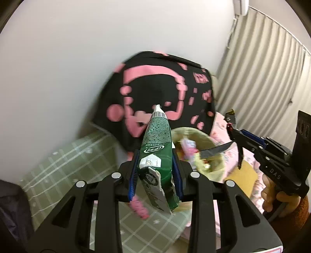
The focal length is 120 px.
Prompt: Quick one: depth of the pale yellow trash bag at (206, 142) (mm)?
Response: 400 millimeters.

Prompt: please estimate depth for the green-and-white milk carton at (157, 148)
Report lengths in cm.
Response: 10.9 centimeters.

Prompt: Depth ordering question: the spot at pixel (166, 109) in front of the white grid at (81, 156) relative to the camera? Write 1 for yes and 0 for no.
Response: 0

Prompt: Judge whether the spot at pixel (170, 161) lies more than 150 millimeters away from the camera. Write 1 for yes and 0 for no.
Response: 0

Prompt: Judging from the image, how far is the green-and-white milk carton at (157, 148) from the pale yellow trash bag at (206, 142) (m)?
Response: 0.347 meters.

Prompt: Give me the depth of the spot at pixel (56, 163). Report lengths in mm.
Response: 257 millimeters.

